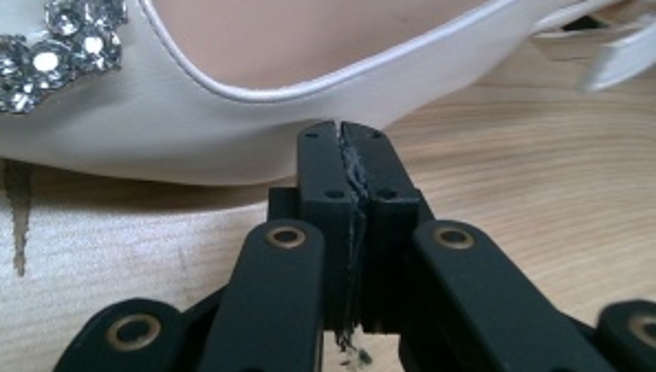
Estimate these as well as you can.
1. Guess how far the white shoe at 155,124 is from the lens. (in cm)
10 cm
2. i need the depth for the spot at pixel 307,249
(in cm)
7 cm
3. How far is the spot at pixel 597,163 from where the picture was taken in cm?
19 cm
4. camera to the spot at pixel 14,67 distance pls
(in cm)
7 cm
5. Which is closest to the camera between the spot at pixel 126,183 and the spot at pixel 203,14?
the spot at pixel 126,183
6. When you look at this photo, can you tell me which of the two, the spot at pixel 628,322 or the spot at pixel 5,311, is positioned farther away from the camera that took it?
the spot at pixel 5,311
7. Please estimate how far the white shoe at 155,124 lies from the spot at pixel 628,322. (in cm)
8 cm
